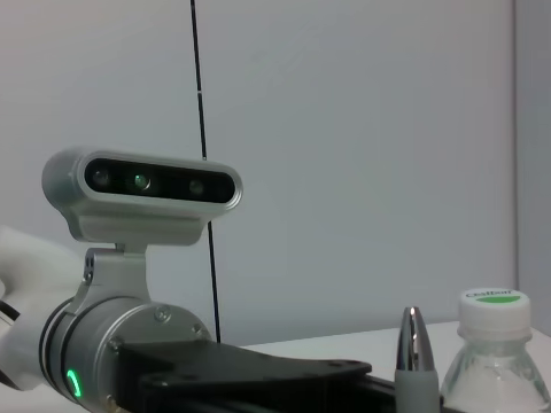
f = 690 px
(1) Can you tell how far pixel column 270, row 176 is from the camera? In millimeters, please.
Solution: ~787 millimetres
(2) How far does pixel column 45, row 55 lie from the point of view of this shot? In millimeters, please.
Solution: ~735 millimetres
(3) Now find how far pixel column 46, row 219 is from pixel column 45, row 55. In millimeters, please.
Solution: ~176 millimetres
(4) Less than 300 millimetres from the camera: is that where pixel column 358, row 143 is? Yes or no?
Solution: No
